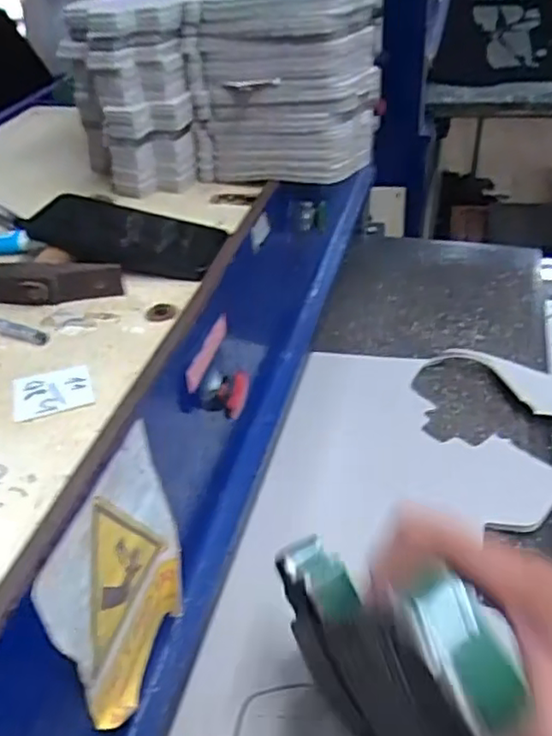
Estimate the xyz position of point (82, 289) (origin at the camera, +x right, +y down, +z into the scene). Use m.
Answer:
(-0.150, -0.060, 0.504)

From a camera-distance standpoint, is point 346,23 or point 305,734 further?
point 346,23

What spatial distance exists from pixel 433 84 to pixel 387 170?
249 mm

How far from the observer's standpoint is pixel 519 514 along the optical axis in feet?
2.239

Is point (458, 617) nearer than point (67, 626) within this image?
Yes

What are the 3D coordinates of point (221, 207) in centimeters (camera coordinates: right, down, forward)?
(-5.3, -15.3, 63.8)

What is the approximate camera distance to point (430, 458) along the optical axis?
2.464ft

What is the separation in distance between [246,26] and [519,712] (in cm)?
55.9

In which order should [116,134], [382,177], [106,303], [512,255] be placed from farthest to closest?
1. [382,177]
2. [512,255]
3. [116,134]
4. [106,303]

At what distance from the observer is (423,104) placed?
176.5 cm

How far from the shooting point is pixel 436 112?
1764 millimetres

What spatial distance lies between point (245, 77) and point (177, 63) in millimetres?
66

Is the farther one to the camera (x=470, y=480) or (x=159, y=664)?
(x=470, y=480)

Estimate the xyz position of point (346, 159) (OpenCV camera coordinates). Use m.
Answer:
(0.066, -0.195, 0.633)

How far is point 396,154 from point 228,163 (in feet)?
3.931

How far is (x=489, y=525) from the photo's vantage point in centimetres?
68.0

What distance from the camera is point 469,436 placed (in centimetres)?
78.8

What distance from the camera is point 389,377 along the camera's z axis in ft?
2.925

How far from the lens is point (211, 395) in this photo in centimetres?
50.4

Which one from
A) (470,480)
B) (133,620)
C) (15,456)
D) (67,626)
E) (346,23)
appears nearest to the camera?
(67,626)

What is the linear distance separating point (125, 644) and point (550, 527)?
476mm

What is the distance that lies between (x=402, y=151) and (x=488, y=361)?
103.6cm

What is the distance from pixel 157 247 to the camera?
73.4 cm
